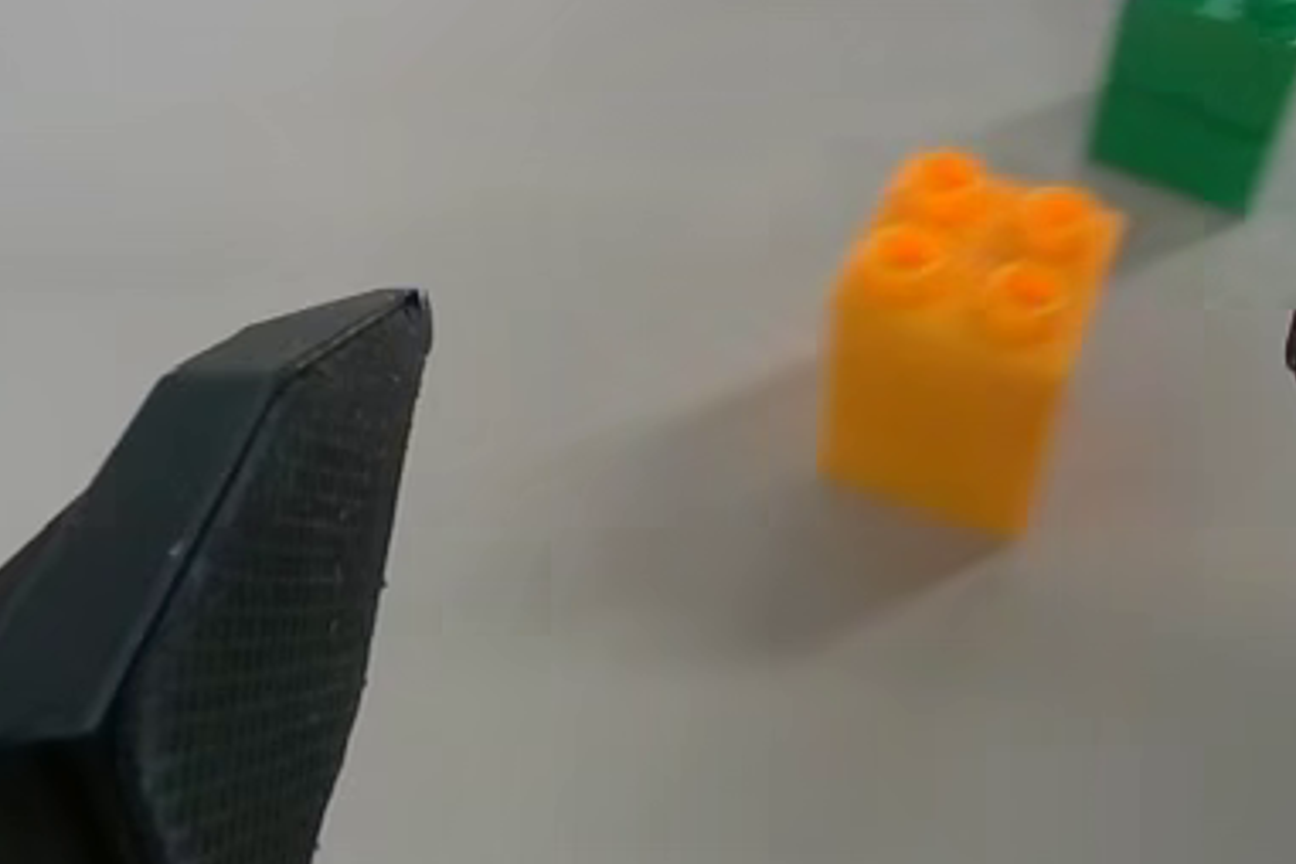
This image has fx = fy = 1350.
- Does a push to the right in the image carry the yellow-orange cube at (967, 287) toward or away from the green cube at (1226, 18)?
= toward
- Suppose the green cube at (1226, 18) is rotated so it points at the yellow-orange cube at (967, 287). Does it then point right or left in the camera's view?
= left
